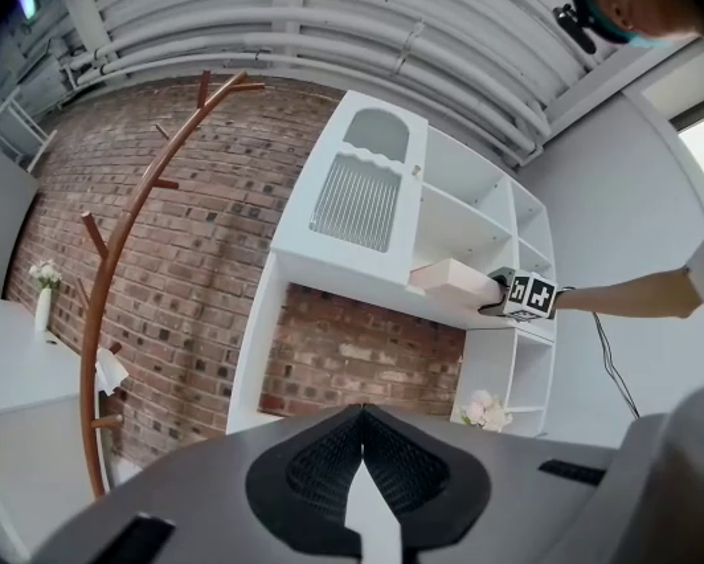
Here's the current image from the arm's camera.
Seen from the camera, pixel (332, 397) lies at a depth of 24.6 inches.
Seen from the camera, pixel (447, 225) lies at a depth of 25.8 inches.
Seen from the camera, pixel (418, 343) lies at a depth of 29.1 inches.
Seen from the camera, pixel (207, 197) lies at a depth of 27.5 inches.
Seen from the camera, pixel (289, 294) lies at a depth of 26.7 inches.
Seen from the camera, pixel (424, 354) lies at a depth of 28.9 inches.
